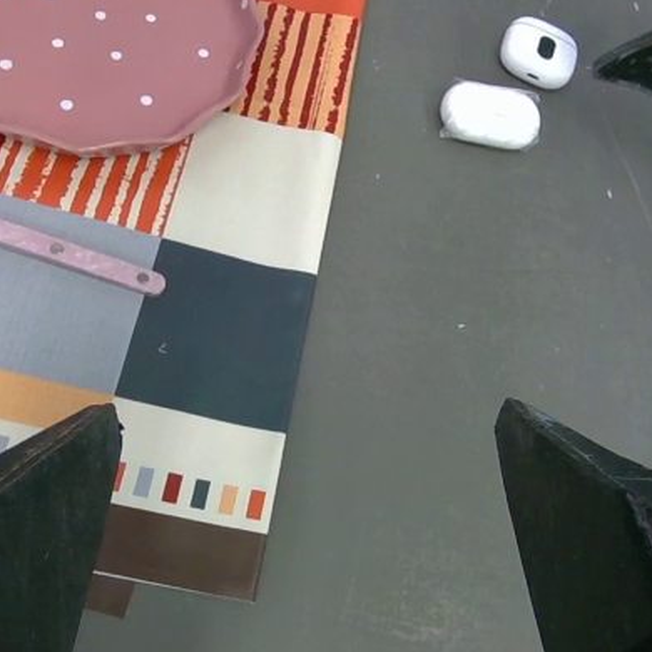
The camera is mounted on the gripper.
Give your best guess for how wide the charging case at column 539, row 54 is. 52mm
